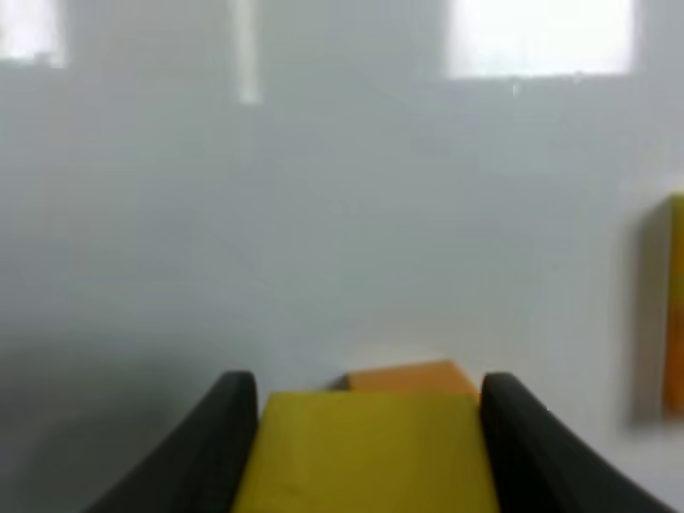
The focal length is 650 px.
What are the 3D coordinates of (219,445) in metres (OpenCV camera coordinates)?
(-0.018, 0.027, 0.095)

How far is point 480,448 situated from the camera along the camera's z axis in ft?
0.35

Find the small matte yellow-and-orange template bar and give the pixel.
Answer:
[675, 310]

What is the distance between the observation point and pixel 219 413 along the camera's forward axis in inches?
3.98

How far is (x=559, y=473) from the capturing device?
0.275ft

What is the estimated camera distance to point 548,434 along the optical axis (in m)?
0.09

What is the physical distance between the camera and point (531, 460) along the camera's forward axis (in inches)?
3.58

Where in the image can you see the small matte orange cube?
[412,376]

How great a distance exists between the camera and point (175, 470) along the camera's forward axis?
8.6 cm

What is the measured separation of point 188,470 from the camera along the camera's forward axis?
8.6 centimetres

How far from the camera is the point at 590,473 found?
0.08 metres

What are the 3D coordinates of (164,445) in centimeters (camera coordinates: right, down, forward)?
(-2.6, 2.7, 9.3)

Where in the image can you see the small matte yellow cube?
(369,454)
